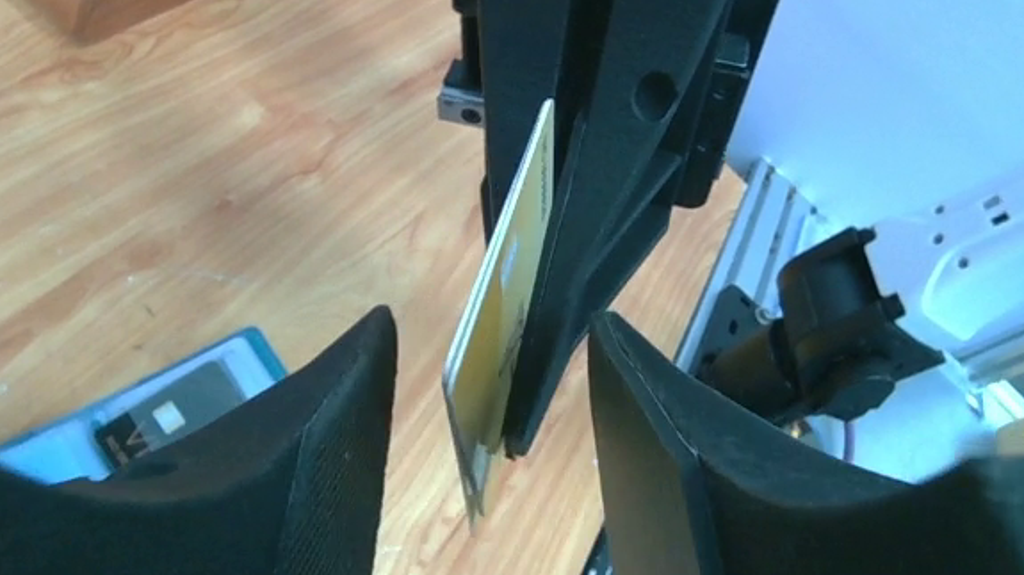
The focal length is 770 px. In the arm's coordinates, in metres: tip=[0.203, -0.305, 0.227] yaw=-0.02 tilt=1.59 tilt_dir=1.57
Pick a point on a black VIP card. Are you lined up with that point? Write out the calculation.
Black VIP card: at (187, 404)
Spot straight below the gripper: (494, 320)
Gap right in the picture: about -0.029 m
Gap up in the picture: about 0.062 m, ignoring height (the point only appears below the landing spot because of the viewpoint)
Picture right, in the arm's axes = (cos(yaw), sin(yaw)) = (cos(-0.02), sin(-0.02)) = (1.000, -0.020)
Picture up, in the arm's axes = (-sin(yaw), cos(yaw)) = (0.020, 1.000)
Move = gap right * picture right + gap up * picture up = -0.029 * (1.000, -0.020) + 0.062 * (0.020, 1.000) = (-0.028, 0.063) m
New position = tip + move = (0.203, -0.305) + (-0.028, 0.063) = (0.175, -0.242) m
Distance to move = sqrt((-0.028)^2 + 0.063^2) = 0.069 m
Lined up (within 0.02 m)? 0.069 >= 0.02, so no
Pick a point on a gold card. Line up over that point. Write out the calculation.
Gold card: at (487, 340)
Spot straight below the gripper: (494, 320)
Gap right in the picture: about -0.007 m
Gap up in the picture: about -0.013 m
Picture right, in the arm's axes = (cos(yaw), sin(yaw)) = (cos(-0.02), sin(-0.02)) = (1.000, -0.020)
Picture up, in the arm's axes = (-sin(yaw), cos(yaw)) = (0.020, 1.000)
Move = gap right * picture right + gap up * picture up = -0.007 * (1.000, -0.020) + (-0.013) * (0.020, 1.000) = (-0.007, -0.013) m
New position = tip + move = (0.203, -0.305) + (-0.007, -0.013) = (0.196, -0.318) m
Distance to move = sqrt((-0.007)^2 + (-0.013)^2) = 0.015 m
Already lined up (within 0.02 m)? 0.015 < 0.02, so yes
